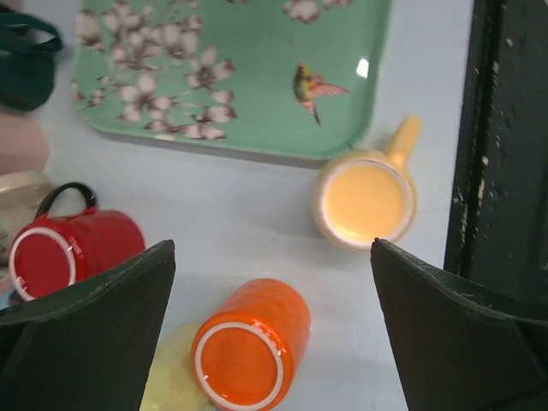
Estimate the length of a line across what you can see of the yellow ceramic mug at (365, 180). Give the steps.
Actual size ~ 5.7 cm
Opposite edges: (319, 178), (413, 184)
Apparent size = sqrt((413 - 319)**2 + (184 - 178)**2) = 94 px
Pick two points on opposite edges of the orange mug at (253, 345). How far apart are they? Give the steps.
Actual size ~ 7.6 cm
Opposite edges: (217, 309), (290, 383)
Apparent size = sqrt((290 - 217)**2 + (383 - 309)**2) = 104 px
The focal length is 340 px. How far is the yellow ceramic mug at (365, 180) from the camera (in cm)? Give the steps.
Depth = focal length * actual size / apparent size = 340 * 5.7 / 94 = 20.6 cm
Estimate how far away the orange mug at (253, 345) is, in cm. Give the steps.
Depth = focal length * actual size / apparent size = 340 * 7.6 / 104 = 24.8 cm
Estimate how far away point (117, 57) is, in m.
0.35
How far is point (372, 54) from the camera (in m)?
0.29
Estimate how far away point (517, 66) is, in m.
0.27
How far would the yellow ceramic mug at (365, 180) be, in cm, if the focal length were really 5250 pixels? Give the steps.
Depth = focal length * actual size / apparent size = 5250 * 5.7 / 94 = 318.4 cm
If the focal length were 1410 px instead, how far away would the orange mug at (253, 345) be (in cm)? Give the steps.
Depth = focal length * actual size / apparent size = 1410 * 7.6 / 104 = 103.0 cm
